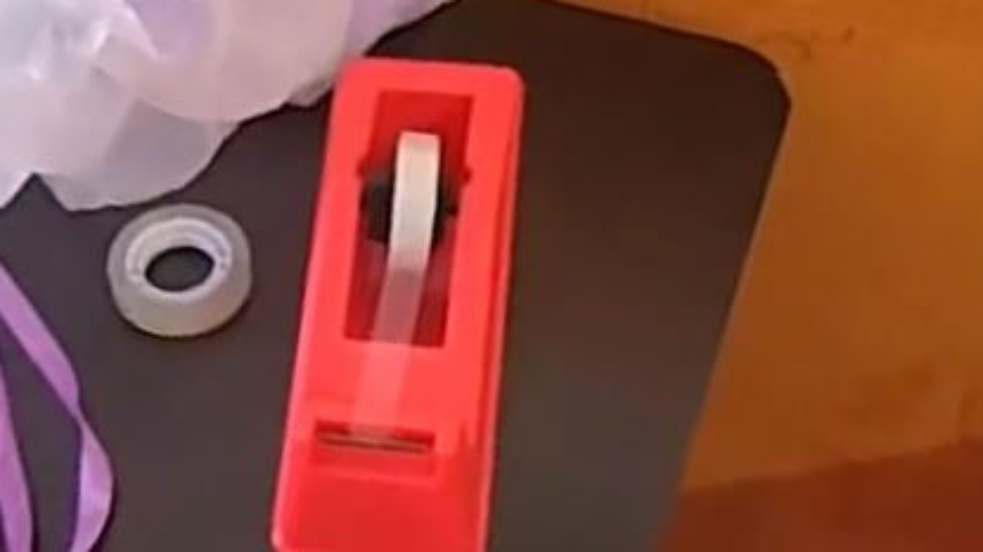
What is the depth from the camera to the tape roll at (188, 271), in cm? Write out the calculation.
Edge pixels: (106, 271), (253, 271)
True size across the line of sight ≈ 5.0 cm
Apparent size = 253 − 106 = 147 px
Focal length ≈ 1450 px
Depth = focal length × true size / apparent size = 1450 × 5.0 / 147 = 49.3 cm
